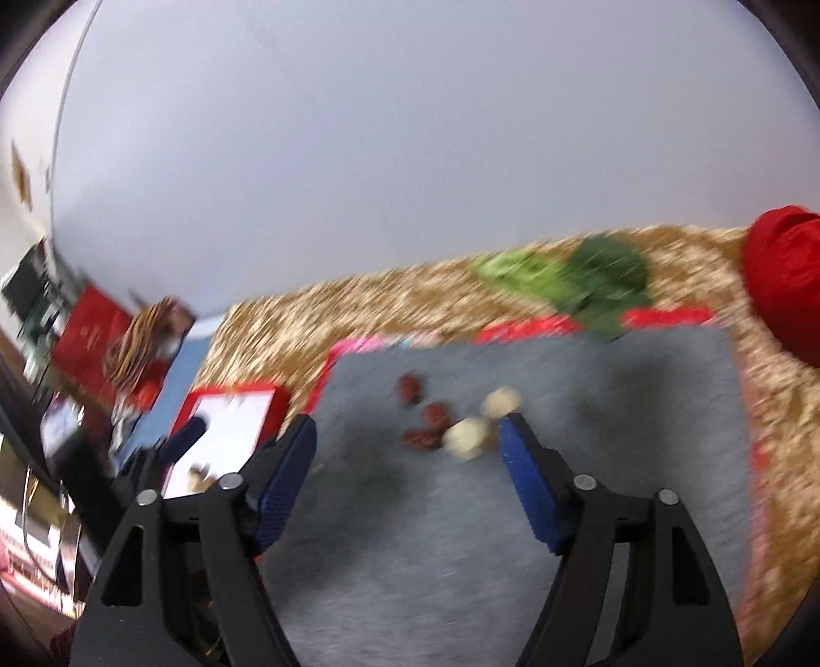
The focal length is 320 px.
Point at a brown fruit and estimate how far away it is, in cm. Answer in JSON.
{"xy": [408, 385], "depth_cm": 27.7}
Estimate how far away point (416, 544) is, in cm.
20.1
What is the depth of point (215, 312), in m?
0.682
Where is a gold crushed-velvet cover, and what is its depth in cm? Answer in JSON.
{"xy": [280, 339], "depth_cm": 44.6}
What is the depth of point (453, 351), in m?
0.290
